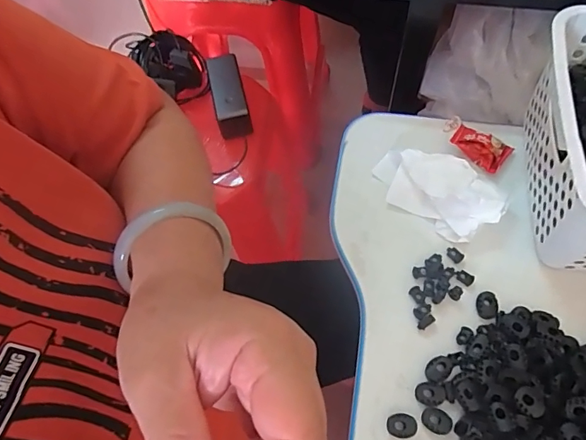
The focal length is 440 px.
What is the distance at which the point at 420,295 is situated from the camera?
1.235 ft

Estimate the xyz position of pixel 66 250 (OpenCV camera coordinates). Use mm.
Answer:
(-125, 17, 246)

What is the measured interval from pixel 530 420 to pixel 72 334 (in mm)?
308

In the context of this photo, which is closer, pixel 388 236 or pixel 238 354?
pixel 238 354

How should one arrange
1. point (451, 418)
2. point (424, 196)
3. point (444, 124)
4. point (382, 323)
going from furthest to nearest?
point (444, 124), point (424, 196), point (382, 323), point (451, 418)

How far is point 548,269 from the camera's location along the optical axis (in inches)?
14.91

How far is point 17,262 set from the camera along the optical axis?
0.222 m

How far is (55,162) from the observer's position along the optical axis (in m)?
0.252

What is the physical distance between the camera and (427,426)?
327 mm

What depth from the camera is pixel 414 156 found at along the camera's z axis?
0.427 m

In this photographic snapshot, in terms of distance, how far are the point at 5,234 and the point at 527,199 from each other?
40.5cm

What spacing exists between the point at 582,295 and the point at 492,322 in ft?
0.274

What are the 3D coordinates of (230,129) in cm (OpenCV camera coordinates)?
(-9.4, -13.8, 67.7)

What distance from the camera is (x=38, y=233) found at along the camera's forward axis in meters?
0.237

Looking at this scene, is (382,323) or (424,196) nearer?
(382,323)

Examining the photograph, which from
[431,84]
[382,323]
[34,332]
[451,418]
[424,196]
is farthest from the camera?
[431,84]

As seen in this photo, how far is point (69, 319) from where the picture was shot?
0.240m

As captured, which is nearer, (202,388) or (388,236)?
(202,388)

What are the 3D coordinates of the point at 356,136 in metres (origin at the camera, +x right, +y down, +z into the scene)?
(0.067, -0.087, 0.465)

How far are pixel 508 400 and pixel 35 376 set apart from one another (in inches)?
11.99

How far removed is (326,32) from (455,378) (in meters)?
1.169

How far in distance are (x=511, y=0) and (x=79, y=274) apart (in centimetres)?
42.9

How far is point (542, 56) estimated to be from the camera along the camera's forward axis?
0.439m
